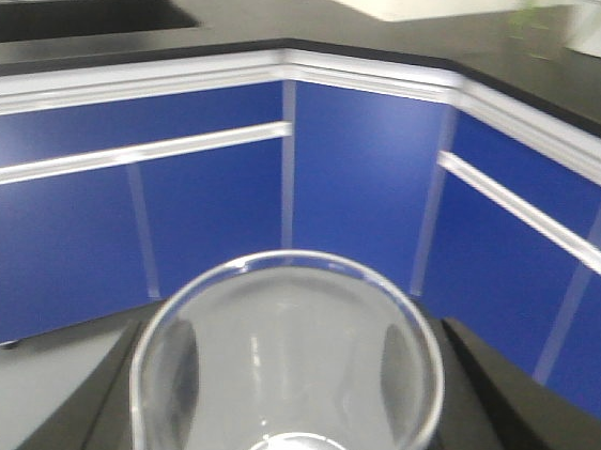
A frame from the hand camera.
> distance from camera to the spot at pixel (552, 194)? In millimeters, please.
The camera is 978 mm from the spot at pixel (552, 194).
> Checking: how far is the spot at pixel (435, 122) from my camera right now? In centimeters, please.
117.9 cm or so.
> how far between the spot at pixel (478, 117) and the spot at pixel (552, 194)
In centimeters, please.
It comes to 22.3 cm.
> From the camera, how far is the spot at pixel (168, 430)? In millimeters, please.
Somewhere near 78 mm.
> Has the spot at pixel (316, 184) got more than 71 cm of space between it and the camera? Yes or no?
yes
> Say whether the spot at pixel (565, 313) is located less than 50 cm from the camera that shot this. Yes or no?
no
